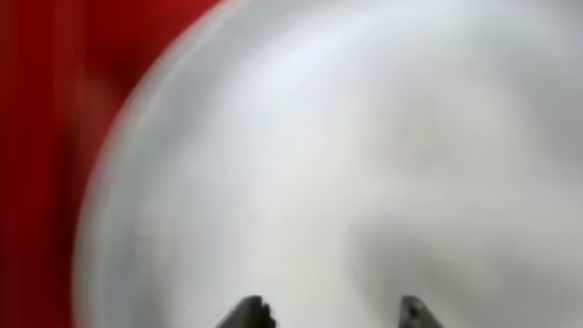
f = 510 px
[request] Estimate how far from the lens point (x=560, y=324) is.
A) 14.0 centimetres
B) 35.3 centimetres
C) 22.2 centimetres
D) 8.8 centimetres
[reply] A) 14.0 centimetres
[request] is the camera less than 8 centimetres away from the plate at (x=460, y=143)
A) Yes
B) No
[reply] B) No
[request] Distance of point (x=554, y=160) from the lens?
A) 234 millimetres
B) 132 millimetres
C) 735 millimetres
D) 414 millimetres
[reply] B) 132 millimetres
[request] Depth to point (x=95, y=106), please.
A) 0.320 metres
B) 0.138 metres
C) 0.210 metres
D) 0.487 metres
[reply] B) 0.138 metres
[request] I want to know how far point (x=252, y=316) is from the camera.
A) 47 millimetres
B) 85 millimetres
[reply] B) 85 millimetres
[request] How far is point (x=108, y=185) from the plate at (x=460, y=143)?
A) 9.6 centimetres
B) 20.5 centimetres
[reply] A) 9.6 centimetres
